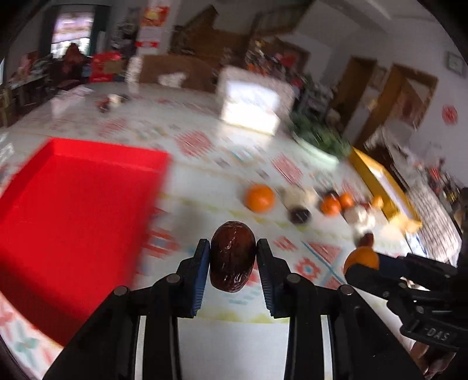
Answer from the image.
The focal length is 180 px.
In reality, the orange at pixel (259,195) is 4 cm wide.
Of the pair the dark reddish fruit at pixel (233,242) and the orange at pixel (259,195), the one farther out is the orange.
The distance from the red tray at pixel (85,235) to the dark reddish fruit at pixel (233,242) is 15 cm.
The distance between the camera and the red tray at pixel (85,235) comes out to 13 cm.
